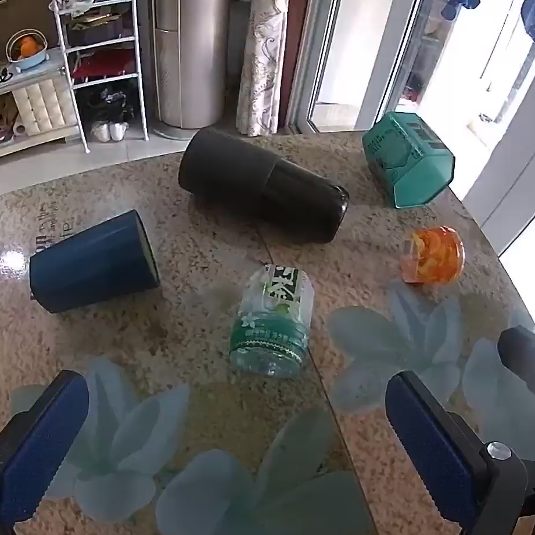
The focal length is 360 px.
With only rightward moves allowed in the camera's view, which of the black tumbler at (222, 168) or the dark blue cup should be moved to close the gap between them? Answer: the dark blue cup
If the image is read out row by row starting from the top, is the dark blue cup reached before the black tumbler? Answer: no
Dragging the mouse pointer from the dark blue cup to the black tumbler in this image, which way would it move, right or left? Answer: right
After turning this image 90 degrees to the left, is the teal tin at (406, 154) in the bottom or top half? Answer: top
